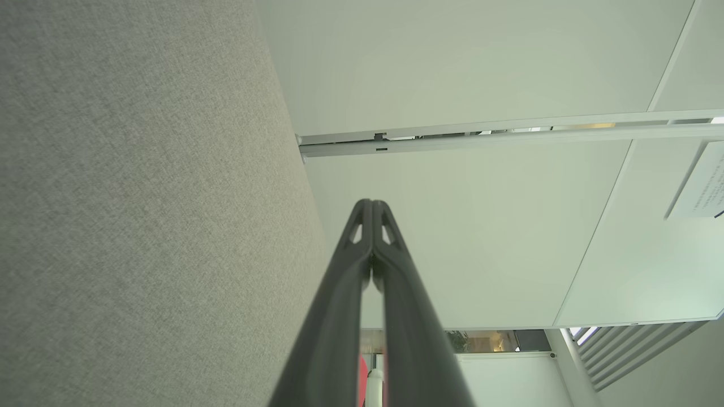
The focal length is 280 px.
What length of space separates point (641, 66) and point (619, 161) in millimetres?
275

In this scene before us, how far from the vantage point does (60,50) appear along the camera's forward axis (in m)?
0.121

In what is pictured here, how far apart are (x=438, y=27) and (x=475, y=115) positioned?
0.829 ft

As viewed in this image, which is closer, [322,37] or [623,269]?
[322,37]

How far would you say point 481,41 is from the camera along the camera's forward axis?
667mm

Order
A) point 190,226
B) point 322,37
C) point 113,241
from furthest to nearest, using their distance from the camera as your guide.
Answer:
point 322,37
point 190,226
point 113,241

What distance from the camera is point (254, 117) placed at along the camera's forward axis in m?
0.293

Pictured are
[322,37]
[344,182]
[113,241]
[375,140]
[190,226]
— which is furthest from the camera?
[344,182]

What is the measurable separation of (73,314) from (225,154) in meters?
0.149

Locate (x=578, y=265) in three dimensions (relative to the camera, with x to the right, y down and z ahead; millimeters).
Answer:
(830, 273, 1032)

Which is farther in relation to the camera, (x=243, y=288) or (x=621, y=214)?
(x=621, y=214)

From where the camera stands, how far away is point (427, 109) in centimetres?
77.6

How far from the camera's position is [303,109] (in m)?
0.800

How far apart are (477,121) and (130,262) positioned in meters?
0.816

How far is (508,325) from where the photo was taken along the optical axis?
1261 mm

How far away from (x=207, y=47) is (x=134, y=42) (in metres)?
0.072

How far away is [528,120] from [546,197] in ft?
0.952

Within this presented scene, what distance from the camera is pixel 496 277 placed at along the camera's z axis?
111.0cm

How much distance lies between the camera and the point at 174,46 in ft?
0.616

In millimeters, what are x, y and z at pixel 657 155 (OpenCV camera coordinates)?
(868, -113, 767)

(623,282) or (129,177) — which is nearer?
(129,177)

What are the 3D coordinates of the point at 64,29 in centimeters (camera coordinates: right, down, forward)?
(-14.2, -7.9, 12.2)

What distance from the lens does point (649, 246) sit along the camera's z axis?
0.938m
